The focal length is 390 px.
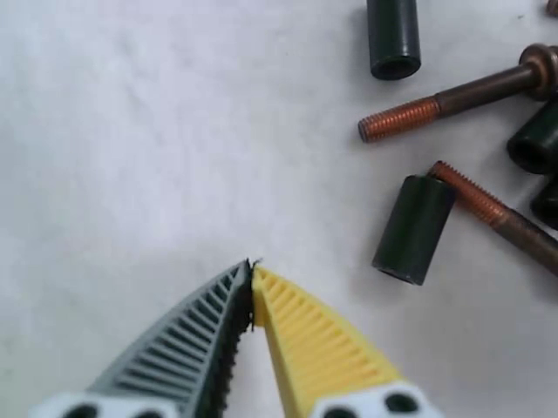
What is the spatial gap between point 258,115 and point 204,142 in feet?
0.080

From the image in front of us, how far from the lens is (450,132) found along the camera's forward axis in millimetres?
154

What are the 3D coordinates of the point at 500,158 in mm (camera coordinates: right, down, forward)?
(85, -20, 152)

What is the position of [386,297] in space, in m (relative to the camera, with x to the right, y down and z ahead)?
(0.039, 0.031, 0.143)

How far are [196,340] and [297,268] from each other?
0.189 feet

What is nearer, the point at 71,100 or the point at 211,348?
the point at 211,348

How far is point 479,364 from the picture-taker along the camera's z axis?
0.136 m

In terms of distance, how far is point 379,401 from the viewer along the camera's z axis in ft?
0.257

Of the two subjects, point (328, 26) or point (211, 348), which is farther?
point (328, 26)

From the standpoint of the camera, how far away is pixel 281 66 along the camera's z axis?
0.533ft

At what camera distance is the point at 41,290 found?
0.150m

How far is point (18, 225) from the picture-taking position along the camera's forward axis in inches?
5.99

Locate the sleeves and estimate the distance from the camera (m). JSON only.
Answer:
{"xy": [414, 228], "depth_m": 0.135}

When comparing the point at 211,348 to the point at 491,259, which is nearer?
the point at 211,348

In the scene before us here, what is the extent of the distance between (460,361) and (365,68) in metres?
0.117

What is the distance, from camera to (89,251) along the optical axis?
149mm

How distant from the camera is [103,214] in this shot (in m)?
0.151

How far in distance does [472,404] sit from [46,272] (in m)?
0.161
